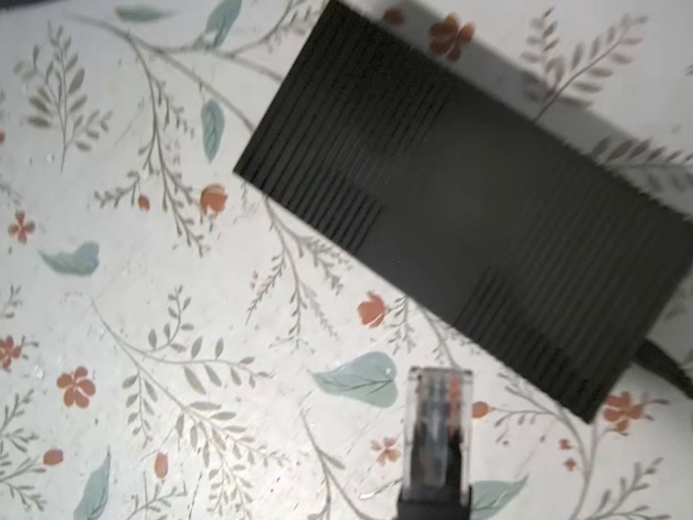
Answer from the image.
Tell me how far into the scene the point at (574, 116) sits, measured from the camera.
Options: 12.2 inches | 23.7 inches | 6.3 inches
6.3 inches
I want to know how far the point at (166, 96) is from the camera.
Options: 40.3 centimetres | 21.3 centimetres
21.3 centimetres
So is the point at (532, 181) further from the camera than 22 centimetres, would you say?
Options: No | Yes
No
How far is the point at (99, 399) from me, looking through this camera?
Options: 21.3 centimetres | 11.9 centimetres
21.3 centimetres
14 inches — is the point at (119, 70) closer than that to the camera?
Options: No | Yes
Yes
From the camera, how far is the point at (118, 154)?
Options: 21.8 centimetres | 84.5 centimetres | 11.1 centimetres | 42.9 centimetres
21.8 centimetres
